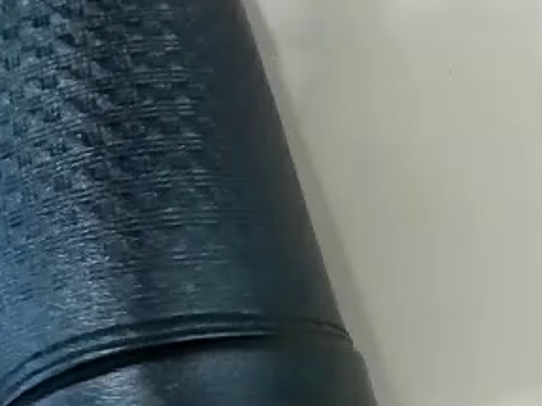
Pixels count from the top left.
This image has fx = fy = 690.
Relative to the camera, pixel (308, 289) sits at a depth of 0.109 metres.
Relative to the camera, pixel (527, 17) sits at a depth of 0.153 metres.
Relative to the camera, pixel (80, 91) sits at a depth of 0.107 metres.
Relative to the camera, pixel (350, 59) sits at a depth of 0.158 metres.
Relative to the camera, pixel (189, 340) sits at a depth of 0.094 metres.
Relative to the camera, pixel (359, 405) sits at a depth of 0.106 metres.
